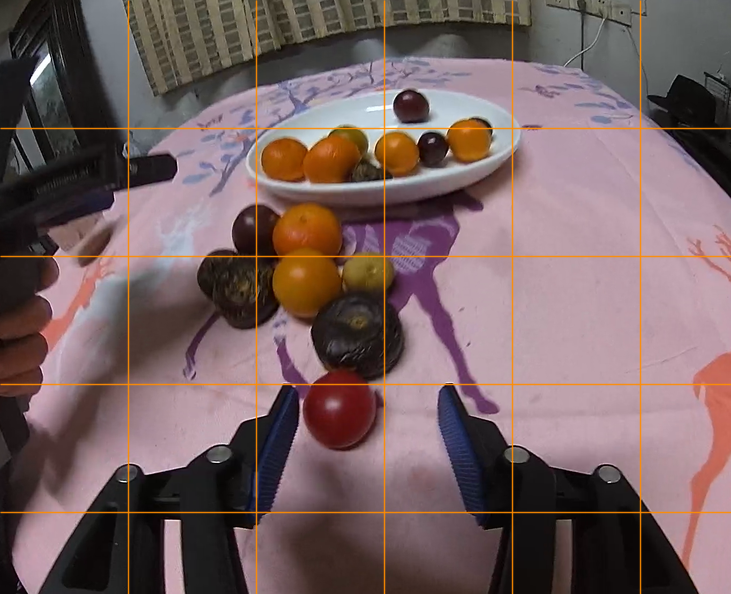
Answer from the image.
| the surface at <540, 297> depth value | 6.3 inches. |
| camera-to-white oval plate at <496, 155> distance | 8.0 inches. |
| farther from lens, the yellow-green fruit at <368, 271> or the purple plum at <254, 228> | The purple plum. |
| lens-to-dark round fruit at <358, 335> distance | 5.6 inches. |
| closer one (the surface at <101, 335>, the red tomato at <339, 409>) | The red tomato at <339, 409>. |
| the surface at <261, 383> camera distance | 6.3 inches. |
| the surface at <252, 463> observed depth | 2.9 inches. |
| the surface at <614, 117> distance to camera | 11.5 inches. |
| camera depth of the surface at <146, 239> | 11.6 inches. |
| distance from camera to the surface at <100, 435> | 5.8 inches. |
